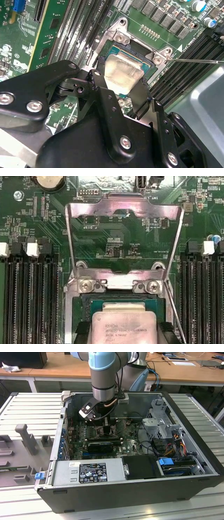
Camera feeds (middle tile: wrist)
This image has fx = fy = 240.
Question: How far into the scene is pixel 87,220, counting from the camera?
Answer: 169 mm.

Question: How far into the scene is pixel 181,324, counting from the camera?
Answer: 169 mm.

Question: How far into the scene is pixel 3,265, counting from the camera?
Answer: 168 mm.

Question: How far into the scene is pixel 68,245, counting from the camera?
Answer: 170 mm.

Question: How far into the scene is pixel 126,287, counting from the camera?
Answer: 164 mm.

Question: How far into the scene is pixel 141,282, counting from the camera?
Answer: 166 mm.

